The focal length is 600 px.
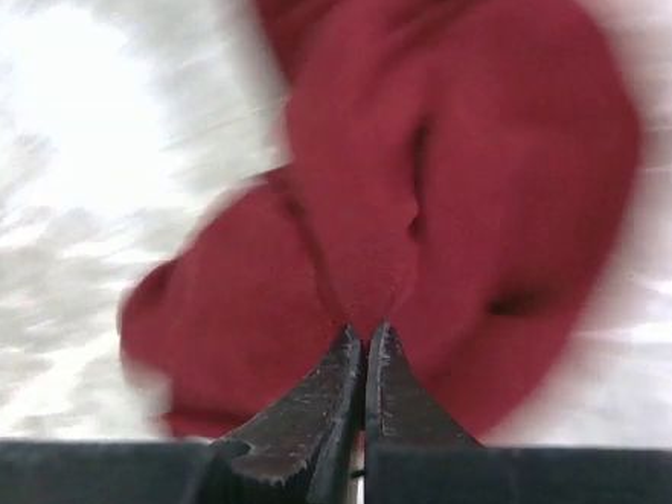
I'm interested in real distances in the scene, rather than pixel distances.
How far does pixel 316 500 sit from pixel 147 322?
28.3cm

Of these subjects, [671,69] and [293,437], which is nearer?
[293,437]

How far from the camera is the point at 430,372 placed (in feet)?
1.046

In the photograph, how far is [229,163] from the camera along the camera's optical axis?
322mm

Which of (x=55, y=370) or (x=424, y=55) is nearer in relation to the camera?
(x=424, y=55)

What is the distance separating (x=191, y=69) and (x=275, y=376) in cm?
16.2

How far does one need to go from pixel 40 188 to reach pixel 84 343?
8.3 centimetres

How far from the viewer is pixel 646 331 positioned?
1.140 feet

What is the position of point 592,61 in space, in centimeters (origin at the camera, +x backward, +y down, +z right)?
(-31.4, -10.3, 13.9)

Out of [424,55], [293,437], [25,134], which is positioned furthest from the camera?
[25,134]

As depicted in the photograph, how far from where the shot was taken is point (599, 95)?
0.316 meters

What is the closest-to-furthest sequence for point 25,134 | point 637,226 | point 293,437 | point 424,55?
1. point 293,437
2. point 424,55
3. point 25,134
4. point 637,226

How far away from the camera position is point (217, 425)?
1.014 feet

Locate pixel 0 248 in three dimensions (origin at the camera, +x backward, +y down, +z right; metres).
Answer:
(-0.320, -0.001, -0.171)

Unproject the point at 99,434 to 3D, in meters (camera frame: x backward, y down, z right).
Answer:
(-0.334, 0.099, -0.128)

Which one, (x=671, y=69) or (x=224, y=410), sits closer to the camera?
(x=224, y=410)

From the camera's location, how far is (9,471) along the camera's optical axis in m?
0.035

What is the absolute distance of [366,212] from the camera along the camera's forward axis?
29.4cm

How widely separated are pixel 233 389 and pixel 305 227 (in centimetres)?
8.9

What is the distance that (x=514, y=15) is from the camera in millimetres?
301

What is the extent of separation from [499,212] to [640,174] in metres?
0.095

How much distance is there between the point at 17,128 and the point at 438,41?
215mm

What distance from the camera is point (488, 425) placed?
0.333 metres
